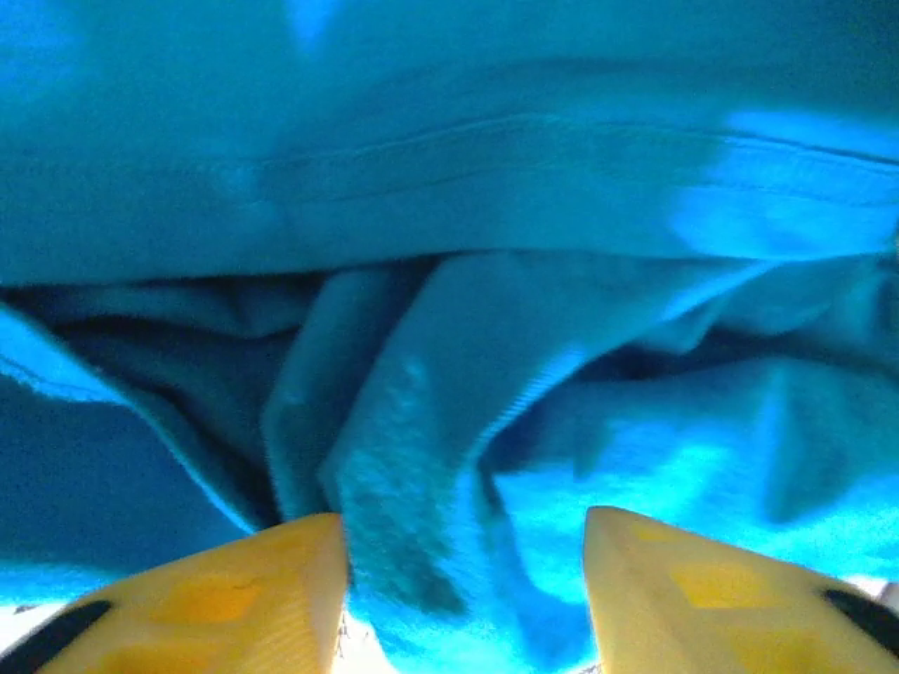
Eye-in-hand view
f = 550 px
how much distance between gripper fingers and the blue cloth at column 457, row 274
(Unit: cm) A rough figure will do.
About 5 centimeters
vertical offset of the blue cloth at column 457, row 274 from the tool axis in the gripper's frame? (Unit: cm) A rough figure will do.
4 centimeters up
